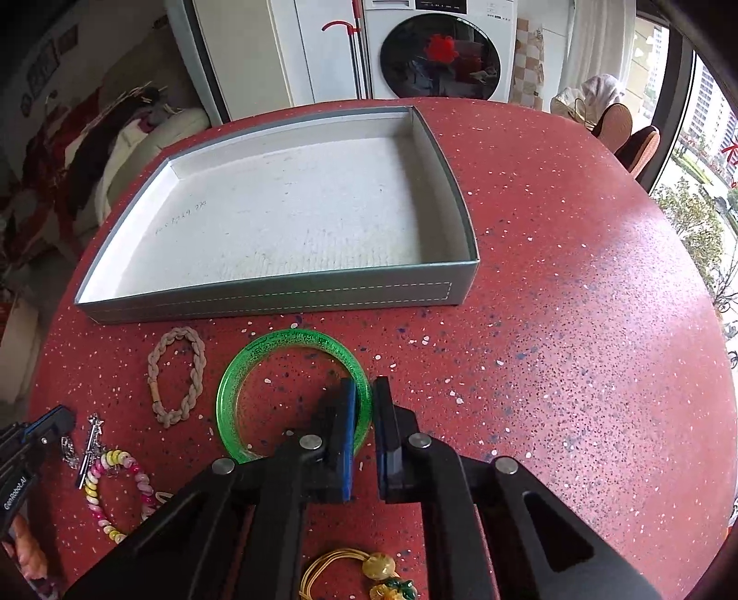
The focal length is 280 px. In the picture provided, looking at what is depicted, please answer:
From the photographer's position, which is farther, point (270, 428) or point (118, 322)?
point (118, 322)

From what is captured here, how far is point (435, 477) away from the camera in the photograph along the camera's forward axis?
62 millimetres

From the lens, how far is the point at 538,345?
5.16 inches

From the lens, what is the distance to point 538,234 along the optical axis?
16.9cm

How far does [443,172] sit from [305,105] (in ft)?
1.040

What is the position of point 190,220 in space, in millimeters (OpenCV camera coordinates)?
(-152, -84, 210)

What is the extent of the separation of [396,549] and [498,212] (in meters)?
0.218

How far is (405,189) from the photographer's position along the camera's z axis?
19.8cm

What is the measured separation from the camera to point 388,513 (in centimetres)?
10.1

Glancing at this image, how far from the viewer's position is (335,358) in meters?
0.140

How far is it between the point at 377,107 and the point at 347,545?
326mm

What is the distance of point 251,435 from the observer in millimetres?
123

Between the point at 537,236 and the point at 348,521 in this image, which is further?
the point at 537,236

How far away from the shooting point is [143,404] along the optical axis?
0.134 metres

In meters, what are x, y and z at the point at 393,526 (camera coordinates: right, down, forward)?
(0.014, 0.091, 0.097)

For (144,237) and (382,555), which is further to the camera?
(144,237)

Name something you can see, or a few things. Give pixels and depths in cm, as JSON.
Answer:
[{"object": "counter", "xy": [577, 323], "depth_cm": 13.3}]

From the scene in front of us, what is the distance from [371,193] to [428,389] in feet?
0.479
